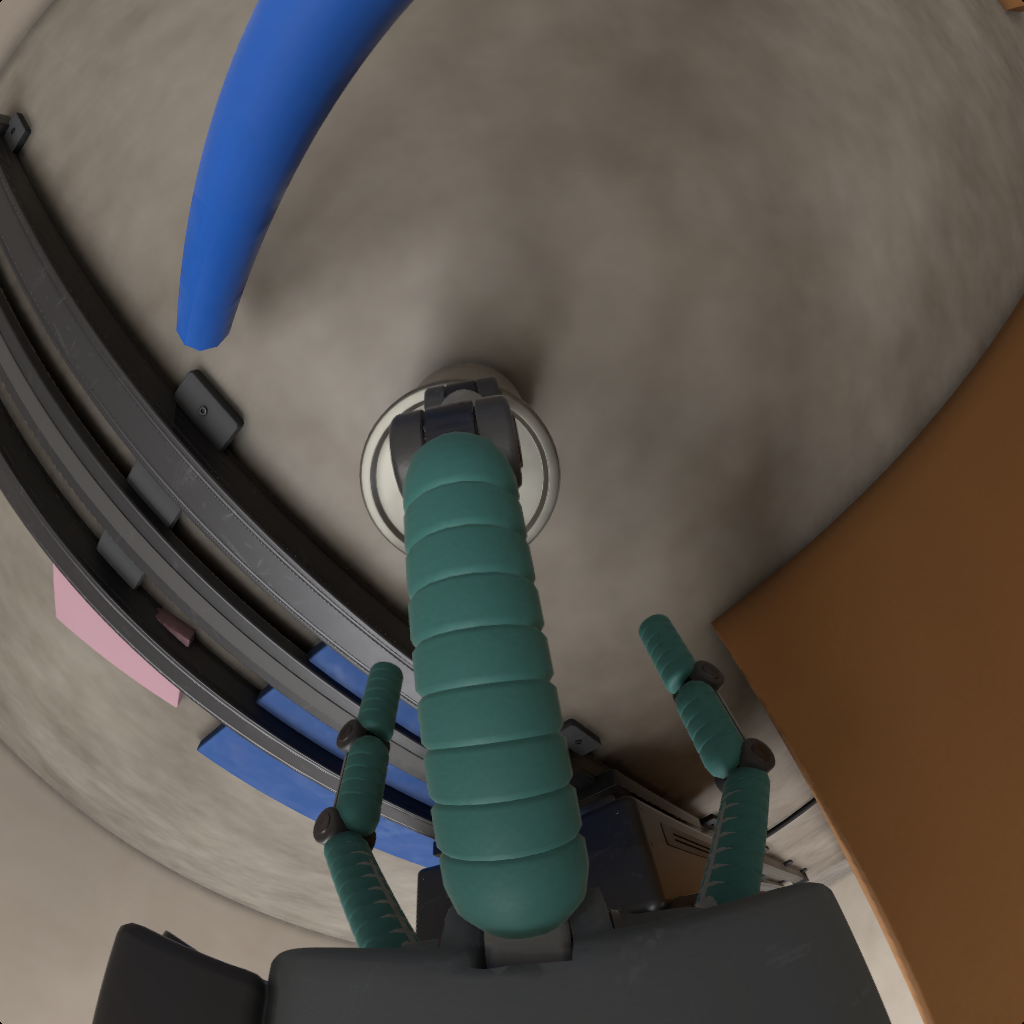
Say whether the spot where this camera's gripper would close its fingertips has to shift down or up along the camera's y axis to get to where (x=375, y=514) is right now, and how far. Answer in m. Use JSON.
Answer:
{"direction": "up", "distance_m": 0.030}

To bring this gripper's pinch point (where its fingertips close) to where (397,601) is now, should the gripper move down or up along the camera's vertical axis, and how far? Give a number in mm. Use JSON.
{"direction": "down", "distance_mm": 42}

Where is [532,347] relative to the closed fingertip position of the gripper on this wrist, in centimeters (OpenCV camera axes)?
(1.6, -13.8, 9.6)

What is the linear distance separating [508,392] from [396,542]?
0.264 feet

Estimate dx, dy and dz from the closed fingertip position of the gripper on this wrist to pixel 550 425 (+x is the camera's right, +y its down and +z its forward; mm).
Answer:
(28, -90, 119)

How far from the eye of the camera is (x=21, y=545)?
284mm

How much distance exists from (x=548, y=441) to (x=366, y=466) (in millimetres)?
75

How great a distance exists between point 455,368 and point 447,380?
0.084 m

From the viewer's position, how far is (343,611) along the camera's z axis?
0.971 feet

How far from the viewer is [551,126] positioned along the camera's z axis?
20.6 centimetres

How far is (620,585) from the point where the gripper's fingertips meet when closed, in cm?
20.3

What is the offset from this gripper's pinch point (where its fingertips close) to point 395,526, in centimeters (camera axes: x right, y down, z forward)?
(-4.9, -2.4, 1.2)

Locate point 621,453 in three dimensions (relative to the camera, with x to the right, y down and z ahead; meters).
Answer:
(0.079, -0.042, 0.304)

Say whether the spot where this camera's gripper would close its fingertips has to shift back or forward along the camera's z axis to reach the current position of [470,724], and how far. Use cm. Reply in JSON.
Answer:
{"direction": "back", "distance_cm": 13.5}

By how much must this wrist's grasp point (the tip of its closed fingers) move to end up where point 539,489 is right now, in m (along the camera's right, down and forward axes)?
(0.014, -0.040, 0.010)

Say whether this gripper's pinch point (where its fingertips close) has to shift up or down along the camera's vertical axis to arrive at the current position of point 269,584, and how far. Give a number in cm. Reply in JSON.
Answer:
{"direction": "down", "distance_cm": 2.2}

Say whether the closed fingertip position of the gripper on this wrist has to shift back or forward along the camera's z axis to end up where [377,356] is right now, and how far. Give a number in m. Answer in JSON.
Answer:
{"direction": "forward", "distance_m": 0.090}

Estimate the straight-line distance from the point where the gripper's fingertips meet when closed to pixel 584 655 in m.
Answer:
0.241

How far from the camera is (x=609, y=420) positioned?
29.4 cm

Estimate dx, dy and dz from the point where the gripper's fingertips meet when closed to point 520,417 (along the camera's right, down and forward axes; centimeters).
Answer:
(0.6, -6.8, -0.5)
